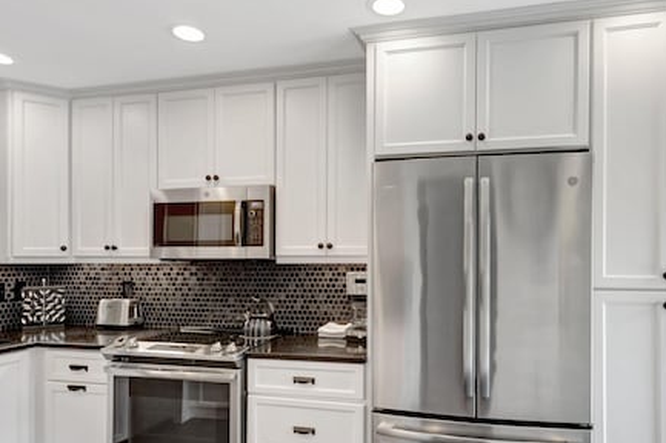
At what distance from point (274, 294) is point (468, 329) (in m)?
1.51

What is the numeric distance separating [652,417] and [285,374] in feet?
5.47

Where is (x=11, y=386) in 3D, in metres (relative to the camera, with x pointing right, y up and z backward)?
(-1.76, -0.92, -2.93)

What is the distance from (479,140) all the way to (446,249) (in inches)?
20.0

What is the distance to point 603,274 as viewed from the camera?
2.02 m

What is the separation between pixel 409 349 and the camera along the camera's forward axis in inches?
87.8

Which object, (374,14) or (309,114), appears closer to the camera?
(374,14)

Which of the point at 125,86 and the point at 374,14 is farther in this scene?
the point at 125,86

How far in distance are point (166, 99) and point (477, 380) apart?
8.18ft

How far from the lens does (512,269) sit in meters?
2.09

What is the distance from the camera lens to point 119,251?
3.37 meters

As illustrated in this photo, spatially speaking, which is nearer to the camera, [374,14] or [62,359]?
[374,14]

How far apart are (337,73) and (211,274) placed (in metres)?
1.55

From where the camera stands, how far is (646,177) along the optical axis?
6.56 ft

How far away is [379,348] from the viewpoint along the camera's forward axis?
2.30m

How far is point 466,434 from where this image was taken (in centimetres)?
210

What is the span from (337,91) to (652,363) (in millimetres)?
2072

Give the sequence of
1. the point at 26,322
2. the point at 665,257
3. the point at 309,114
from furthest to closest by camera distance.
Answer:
the point at 26,322 → the point at 309,114 → the point at 665,257

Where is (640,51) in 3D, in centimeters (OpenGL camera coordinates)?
(129, 71, -203)

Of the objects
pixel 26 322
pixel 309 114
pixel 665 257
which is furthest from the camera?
pixel 26 322

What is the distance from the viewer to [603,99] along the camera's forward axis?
2.06m

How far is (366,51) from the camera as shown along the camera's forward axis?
8.15ft

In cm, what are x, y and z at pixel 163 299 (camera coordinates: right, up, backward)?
(-114, -54, -355)
